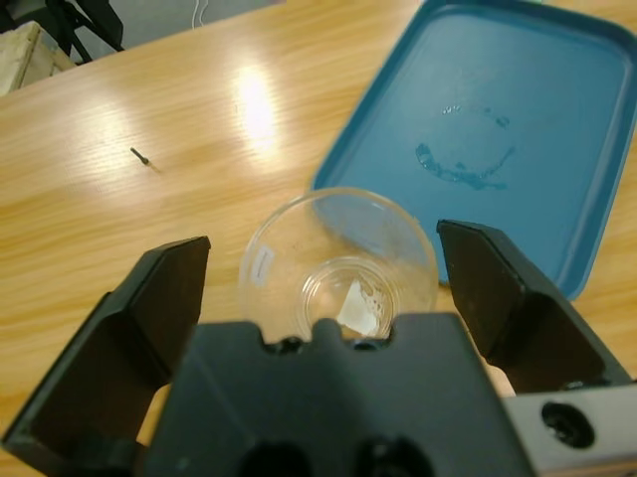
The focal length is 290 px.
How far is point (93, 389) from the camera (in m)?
0.064
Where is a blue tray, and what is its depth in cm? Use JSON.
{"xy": [494, 119], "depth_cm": 20.8}
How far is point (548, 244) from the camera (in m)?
0.175
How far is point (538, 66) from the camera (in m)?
0.216
